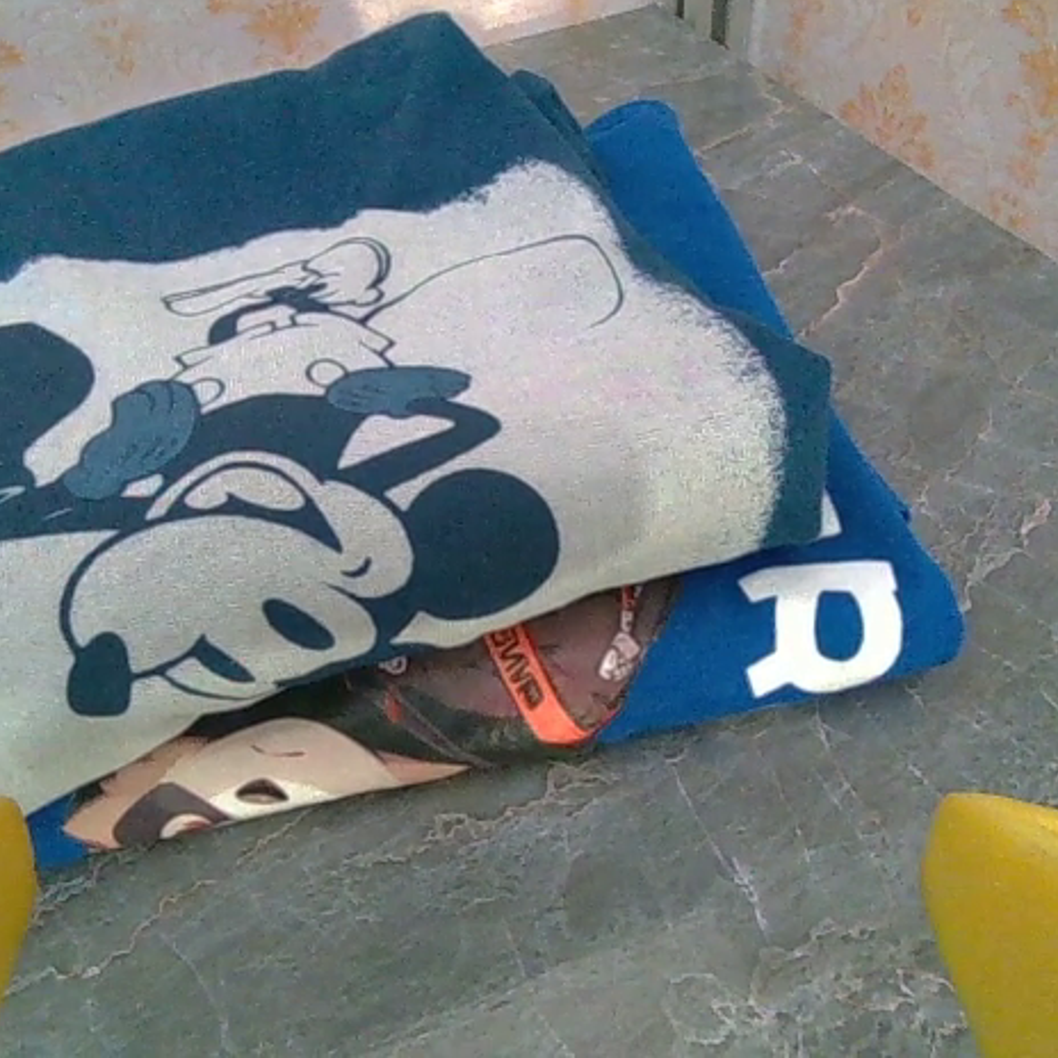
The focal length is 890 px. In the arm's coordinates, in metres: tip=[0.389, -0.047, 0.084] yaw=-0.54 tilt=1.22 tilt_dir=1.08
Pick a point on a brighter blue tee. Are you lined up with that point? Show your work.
Brighter blue tee: pixel (888, 591)
Spot straight below the gripper: (533, 1011)
Offset right in the picture: about 0.069 m
Offset up in the picture: about 0.060 m
Picture right, in the arm's axes = (cos(yaw), sin(yaw)) = (cos(-0.54), sin(-0.54)) = (0.858, -0.514)
Picture up, in the arm's axes = (-sin(yaw), cos(yaw)) = (0.514, 0.858)
Move = offset right * picture right + offset up * picture up = 0.069 * (0.858, -0.514) + 0.060 * (0.514, 0.858) = (0.090, 0.016) m
New position = tip + move = (0.389, -0.047) + (0.090, 0.016) = (0.479, -0.031) m
Distance to move = sqrt(0.090^2 + 0.016^2) = 0.091 m
Lined up (within 0.02 m)? 0.091 >= 0.02, so no
